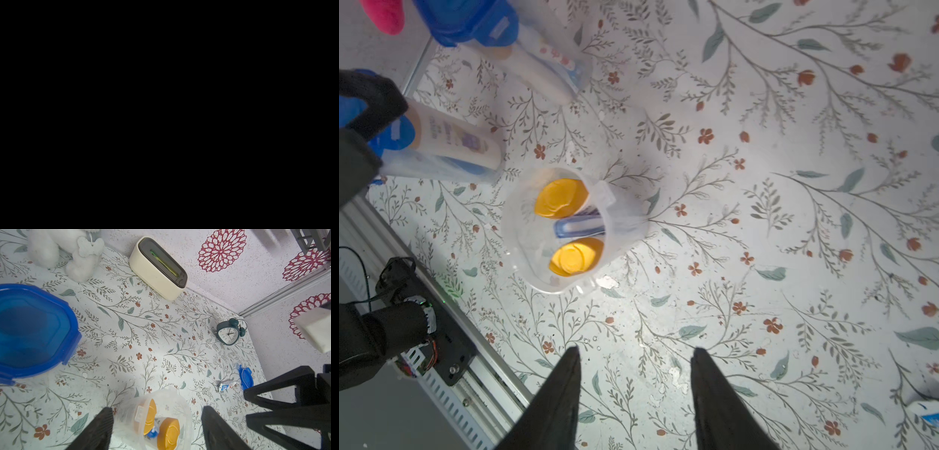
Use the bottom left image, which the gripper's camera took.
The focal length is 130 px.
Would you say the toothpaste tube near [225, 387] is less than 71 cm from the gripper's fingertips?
yes
